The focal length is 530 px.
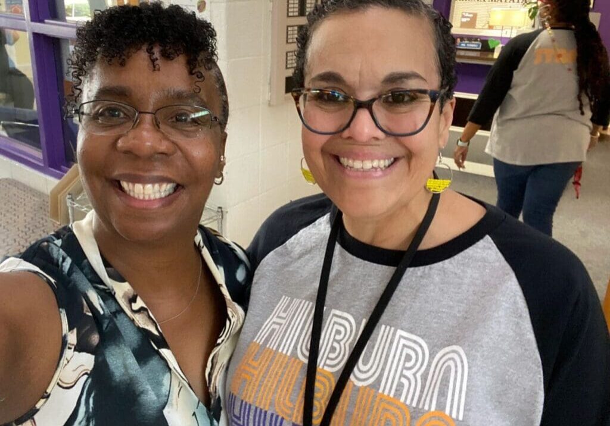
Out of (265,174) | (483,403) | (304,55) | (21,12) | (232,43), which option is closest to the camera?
(483,403)

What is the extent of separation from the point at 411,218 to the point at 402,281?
14cm

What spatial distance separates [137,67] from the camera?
1.00 metres

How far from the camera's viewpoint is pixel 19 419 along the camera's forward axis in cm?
88

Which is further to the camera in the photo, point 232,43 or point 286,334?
point 232,43

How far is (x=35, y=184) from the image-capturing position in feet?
12.6

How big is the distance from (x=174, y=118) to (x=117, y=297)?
369 mm

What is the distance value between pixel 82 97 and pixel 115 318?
0.45 metres

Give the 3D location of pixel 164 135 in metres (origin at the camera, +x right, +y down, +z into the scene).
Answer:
(-0.28, -0.15, 1.03)

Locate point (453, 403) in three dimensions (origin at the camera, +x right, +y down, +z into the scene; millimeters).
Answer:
(256, 329, 909)

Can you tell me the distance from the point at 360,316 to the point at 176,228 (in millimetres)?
424

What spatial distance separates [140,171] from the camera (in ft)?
3.34

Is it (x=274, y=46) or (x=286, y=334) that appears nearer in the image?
(x=286, y=334)

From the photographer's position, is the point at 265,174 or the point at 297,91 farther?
the point at 265,174

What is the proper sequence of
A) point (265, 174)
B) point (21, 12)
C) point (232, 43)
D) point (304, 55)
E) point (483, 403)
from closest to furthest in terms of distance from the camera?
point (483, 403) → point (304, 55) → point (232, 43) → point (265, 174) → point (21, 12)

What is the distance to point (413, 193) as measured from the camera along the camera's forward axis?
42.2 inches

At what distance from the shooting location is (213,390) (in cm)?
114

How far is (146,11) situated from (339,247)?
643 mm

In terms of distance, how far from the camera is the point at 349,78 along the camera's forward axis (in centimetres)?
99

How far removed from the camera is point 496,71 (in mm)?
3008

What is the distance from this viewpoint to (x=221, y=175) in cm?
123

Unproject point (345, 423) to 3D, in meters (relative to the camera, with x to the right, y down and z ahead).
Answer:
(0.08, 0.39, 0.98)

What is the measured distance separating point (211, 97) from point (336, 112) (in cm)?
28
